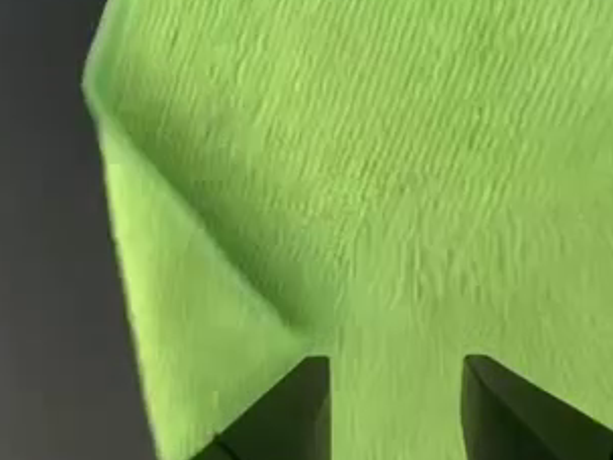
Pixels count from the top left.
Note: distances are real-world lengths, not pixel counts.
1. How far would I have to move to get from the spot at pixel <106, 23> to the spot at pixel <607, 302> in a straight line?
13.6 cm
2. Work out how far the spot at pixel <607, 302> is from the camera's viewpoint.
13.9 cm
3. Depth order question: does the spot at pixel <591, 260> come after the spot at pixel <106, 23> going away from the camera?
no
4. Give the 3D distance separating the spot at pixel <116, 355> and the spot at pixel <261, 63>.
8.8 cm
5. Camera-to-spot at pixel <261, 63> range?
15.6 cm
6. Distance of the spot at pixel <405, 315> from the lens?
15.3 cm
